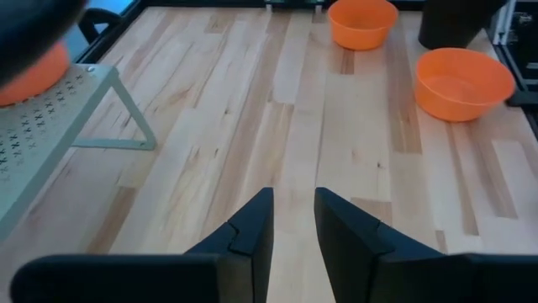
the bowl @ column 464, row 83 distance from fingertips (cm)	43
